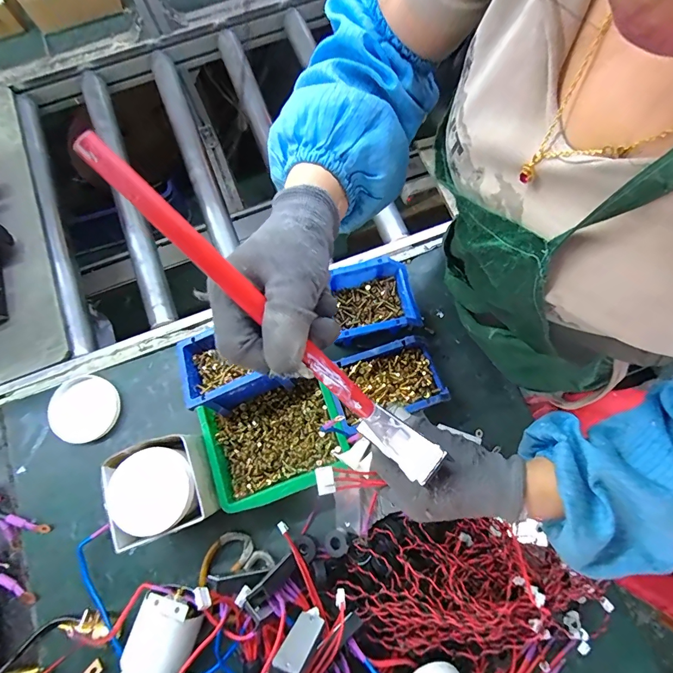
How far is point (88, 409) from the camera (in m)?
0.569
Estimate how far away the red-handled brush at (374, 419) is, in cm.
22.6
